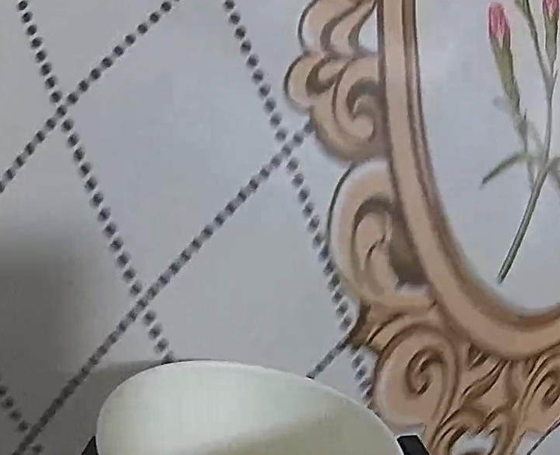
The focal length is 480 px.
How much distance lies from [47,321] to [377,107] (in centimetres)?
12.3

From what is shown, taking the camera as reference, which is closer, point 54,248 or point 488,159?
point 54,248

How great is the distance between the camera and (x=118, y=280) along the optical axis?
13.6cm

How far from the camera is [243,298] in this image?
0.14 metres

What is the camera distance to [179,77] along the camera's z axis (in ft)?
0.44

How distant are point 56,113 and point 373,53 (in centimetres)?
9.9

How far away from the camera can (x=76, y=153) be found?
0.13 m

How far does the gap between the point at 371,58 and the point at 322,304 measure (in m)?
0.08

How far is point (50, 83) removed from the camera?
0.13 metres

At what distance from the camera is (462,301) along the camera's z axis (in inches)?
6.40

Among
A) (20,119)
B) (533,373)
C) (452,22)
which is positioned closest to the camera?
(20,119)

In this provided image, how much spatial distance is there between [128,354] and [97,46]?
0.10 metres

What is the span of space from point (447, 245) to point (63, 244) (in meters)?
0.12

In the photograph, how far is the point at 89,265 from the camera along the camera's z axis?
13.4 centimetres

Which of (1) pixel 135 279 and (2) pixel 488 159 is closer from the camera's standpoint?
(1) pixel 135 279

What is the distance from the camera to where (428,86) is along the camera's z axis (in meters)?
0.15

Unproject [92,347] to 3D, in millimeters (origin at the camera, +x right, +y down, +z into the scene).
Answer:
(-58, 36, 136)

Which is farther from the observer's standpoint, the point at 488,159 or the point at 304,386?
the point at 488,159

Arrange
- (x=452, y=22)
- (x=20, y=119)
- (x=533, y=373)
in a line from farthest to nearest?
(x=533, y=373) → (x=452, y=22) → (x=20, y=119)

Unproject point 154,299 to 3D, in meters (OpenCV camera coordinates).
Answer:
(-0.038, 0.021, 0.139)

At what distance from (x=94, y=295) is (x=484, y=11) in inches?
6.57

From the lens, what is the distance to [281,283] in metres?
0.15

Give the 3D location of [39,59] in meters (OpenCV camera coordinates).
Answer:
(-0.070, -0.053, 0.124)
